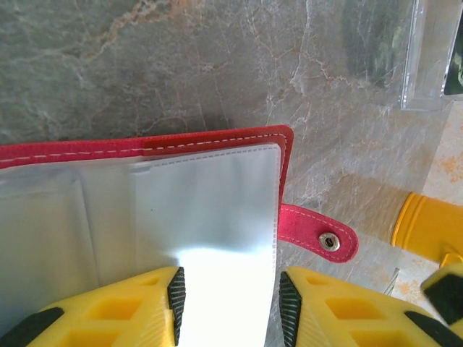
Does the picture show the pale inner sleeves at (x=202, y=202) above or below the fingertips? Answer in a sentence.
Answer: The pale inner sleeves at (x=202, y=202) appears above the fingertips in the picture.
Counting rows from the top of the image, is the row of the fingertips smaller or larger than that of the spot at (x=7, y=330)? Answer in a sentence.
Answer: The row number is smaller for the fingertips.
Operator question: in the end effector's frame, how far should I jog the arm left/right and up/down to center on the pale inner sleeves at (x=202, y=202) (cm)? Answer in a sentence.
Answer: The in-plane displacement from the gripper axis to the pale inner sleeves at (x=202, y=202) amounts to 0.9 cm left and 2.5 cm up.
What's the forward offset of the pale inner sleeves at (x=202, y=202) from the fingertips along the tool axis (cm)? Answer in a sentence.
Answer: Depth-wise, along the approach, the pale inner sleeves at (x=202, y=202) lies in front of the fingers by 0.7 cm.
